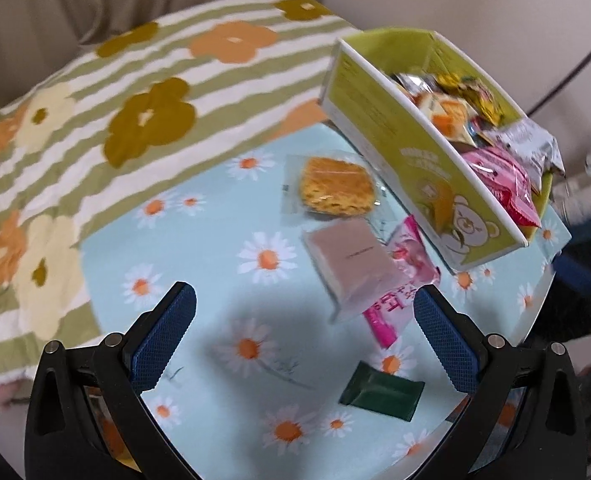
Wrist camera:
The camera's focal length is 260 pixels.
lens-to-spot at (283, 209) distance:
332 millimeters
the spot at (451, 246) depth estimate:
297 millimeters
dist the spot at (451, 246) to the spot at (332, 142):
234 millimeters
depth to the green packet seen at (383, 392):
267 millimeters
